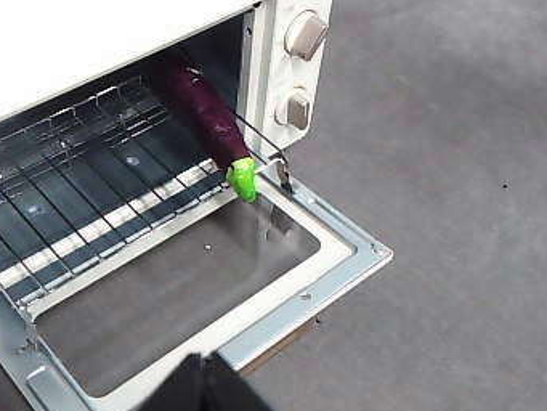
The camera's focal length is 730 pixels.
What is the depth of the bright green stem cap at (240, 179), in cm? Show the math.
Real size ~ 3.1 cm
Edge pixels: (239, 159), (242, 200)
Size in the image = sqrt((242 - 239)**2 + (200 - 159)**2) = 41 px
Distance from the camera = focal length * real size / size in the image = 730 * 3.1 / 41 = 55.2 cm
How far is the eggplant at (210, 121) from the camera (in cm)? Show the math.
Real size ~ 3.4 cm
Edge pixels: (194, 135), (227, 108)
Size in the image = sqrt((227 - 194)**2 + (135 - 108)**2) = 43 px
Distance from the camera = focal length * real size / size in the image = 730 * 3.4 / 43 = 57.7 cm
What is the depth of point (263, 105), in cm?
61.5
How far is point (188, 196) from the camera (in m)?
0.619
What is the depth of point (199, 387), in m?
0.113
